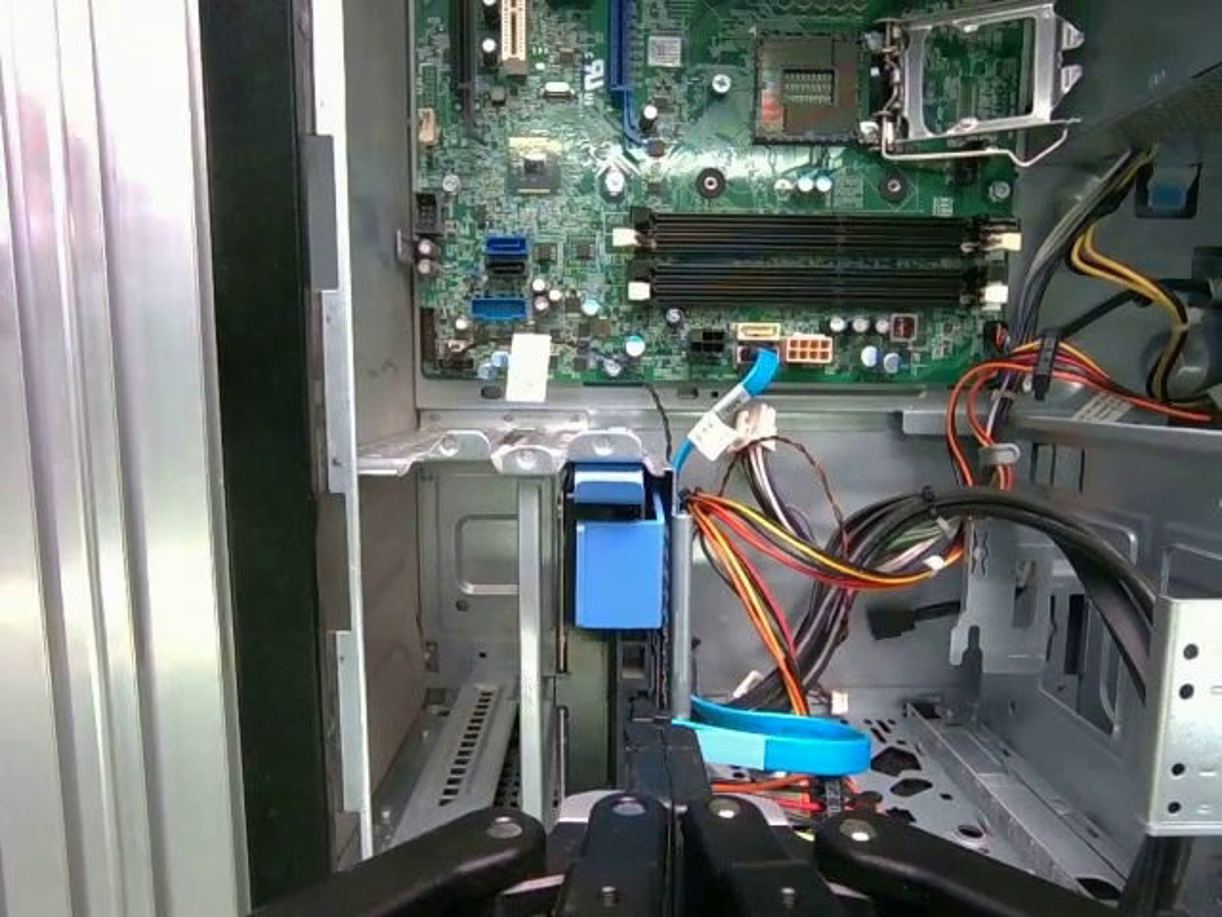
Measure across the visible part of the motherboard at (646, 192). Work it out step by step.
True size ≈ 24.0 cm
Edge pixels: (415, 192), (1011, 192)
Apparent size = 1011 - 415 = 596 px
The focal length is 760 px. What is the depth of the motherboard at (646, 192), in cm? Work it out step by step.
Distance from the camera = focal length × true size / apparent size = 760 × 24.0 / 596 = 30.6 cm
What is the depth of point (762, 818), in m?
0.110
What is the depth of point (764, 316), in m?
0.310
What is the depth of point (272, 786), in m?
0.169
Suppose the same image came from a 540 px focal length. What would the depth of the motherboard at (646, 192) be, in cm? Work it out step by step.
Distance from the camera = focal length × true size / apparent size = 540 × 24.0 / 596 = 21.7 cm
